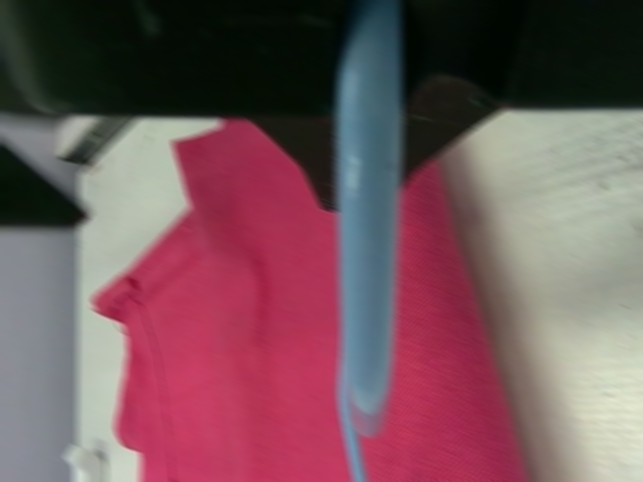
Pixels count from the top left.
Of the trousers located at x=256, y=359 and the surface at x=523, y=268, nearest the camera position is the surface at x=523, y=268.
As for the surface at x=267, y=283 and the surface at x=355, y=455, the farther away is the surface at x=267, y=283.
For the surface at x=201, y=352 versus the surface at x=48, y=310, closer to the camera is the surface at x=201, y=352.
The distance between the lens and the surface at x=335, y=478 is 9 inches.
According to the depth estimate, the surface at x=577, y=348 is 7 inches from the camera.
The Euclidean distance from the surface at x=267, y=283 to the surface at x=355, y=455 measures 4 inches.
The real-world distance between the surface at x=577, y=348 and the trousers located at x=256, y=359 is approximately 6 inches.
